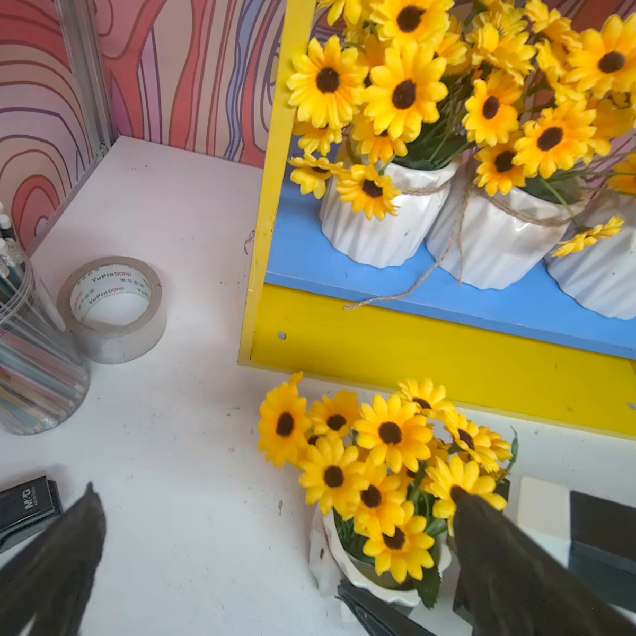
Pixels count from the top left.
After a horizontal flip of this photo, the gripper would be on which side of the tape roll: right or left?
left
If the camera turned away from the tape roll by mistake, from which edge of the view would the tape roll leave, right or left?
left
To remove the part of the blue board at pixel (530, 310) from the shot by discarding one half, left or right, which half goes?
right
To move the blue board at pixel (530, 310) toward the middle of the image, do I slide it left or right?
left
